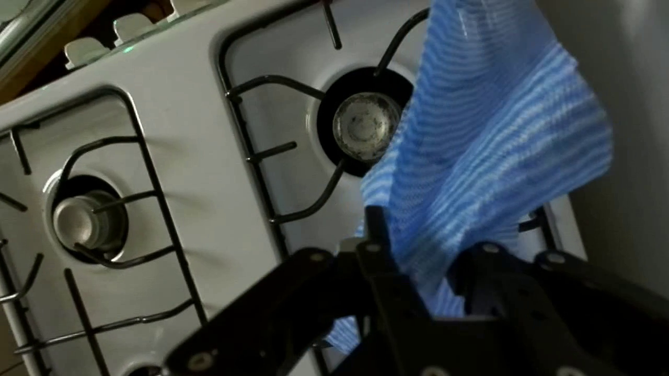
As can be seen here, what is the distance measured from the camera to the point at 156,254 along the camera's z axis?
38.1cm

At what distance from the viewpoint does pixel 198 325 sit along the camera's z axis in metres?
0.41

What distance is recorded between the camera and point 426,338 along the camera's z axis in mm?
78

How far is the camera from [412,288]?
3.84 inches

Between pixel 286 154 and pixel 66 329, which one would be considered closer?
pixel 286 154

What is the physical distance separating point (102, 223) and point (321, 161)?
0.825 ft

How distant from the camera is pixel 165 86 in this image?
36.9cm

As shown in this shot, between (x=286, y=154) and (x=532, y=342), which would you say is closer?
(x=532, y=342)

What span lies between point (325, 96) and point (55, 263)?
0.37m

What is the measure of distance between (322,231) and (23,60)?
391 mm

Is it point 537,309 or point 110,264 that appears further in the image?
point 110,264

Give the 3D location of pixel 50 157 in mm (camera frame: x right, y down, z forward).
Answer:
(-314, -35, 421)

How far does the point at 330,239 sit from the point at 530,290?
0.28m

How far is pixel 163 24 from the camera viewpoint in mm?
401

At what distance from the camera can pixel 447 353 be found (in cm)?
7.5

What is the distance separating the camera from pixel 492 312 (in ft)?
0.34

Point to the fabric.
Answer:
(486, 141)

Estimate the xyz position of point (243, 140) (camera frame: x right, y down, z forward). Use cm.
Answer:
(-8.8, -4.6, 36.0)
